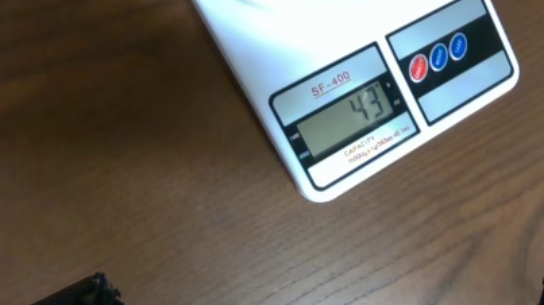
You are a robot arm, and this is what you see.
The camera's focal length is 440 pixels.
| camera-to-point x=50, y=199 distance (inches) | 8.8 |
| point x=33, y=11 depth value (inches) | 9.2 |
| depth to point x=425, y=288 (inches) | 9.3 |
